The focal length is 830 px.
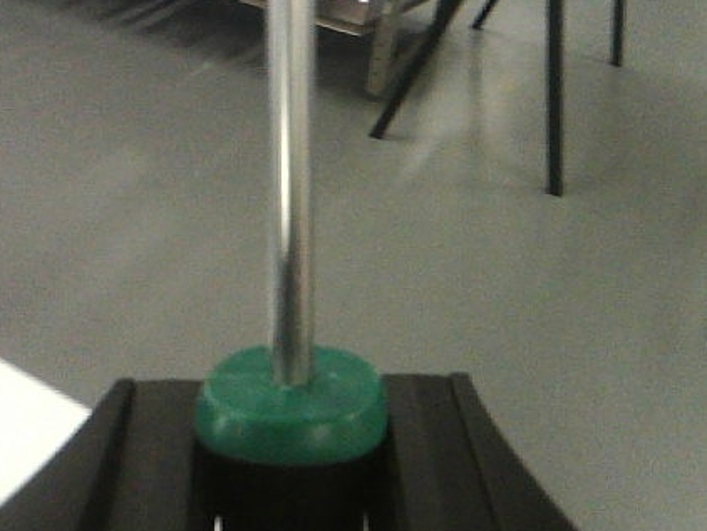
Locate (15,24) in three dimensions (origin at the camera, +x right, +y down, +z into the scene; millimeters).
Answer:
(-1179, -844, 2778)

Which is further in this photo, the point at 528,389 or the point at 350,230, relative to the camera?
the point at 350,230

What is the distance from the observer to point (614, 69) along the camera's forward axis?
2962mm

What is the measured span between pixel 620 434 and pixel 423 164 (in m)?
0.961

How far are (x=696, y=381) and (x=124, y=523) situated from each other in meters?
1.860

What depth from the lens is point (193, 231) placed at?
1977mm

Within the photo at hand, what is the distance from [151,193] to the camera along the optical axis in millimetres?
2083

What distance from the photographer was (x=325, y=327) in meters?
1.757

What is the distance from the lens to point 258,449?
94 millimetres

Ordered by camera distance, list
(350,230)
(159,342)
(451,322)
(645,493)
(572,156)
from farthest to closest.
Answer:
1. (572,156)
2. (350,230)
3. (451,322)
4. (159,342)
5. (645,493)

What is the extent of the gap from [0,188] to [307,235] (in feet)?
6.951

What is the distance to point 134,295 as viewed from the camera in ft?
5.826

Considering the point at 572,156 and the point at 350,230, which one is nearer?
the point at 350,230

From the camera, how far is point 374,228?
6.778 feet

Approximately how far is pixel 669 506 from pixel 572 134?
1.311 m

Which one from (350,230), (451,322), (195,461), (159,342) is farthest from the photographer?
(350,230)

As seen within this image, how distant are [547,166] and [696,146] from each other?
0.608 meters

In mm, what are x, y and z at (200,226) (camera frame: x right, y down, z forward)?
(-375, -94, 1992)

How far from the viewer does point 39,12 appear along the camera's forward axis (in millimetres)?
2876

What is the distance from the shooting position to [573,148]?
2490mm

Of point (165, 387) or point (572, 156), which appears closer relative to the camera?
point (165, 387)

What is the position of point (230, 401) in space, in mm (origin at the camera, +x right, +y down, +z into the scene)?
(-14, 16, 96)

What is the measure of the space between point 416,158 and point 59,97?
1.082 m
